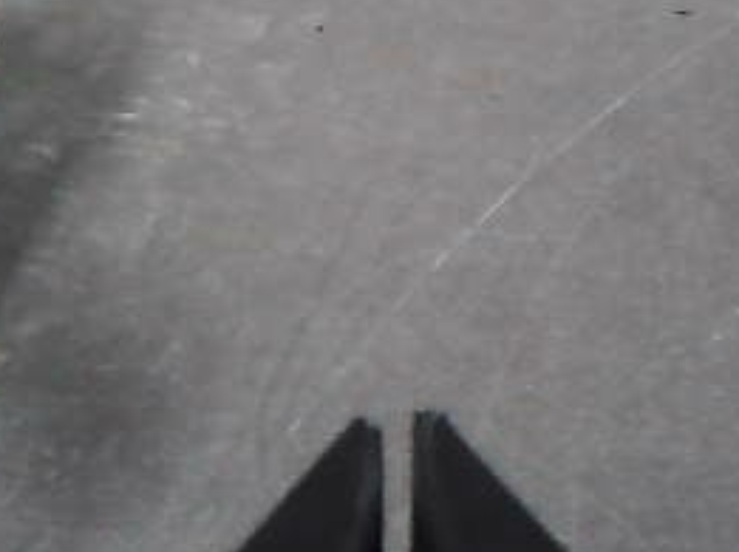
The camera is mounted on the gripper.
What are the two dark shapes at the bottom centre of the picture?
The gripper's fingers

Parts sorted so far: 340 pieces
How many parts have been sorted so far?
340 pieces

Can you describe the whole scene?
A plain grey surface fills the view, marked by a long pale diagonal scratch and a few tiny specks. Darker, shadowy patches lie along the left side. Two black gripper fingers point in from the bottom with a narrow gap between them.

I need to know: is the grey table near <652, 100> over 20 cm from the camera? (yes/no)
yes

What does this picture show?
It shows a scuffed grey surface seen from close up, with two dark gripper fingers reaching in from the bottom edge.

